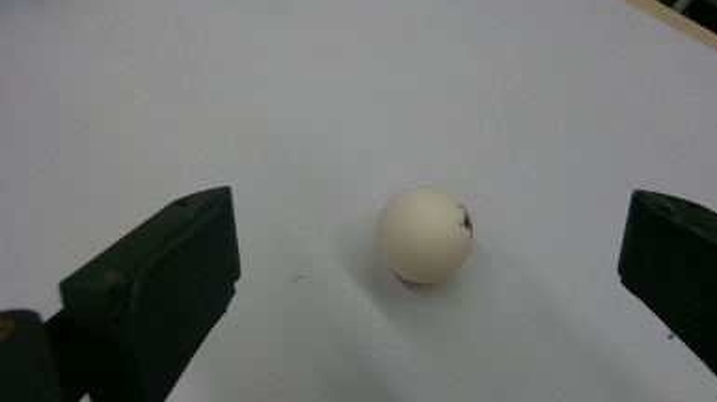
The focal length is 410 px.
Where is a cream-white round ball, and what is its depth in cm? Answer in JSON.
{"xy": [423, 229], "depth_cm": 15.2}
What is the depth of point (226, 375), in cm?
14.1
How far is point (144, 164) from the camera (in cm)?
18.6
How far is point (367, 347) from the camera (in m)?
0.155
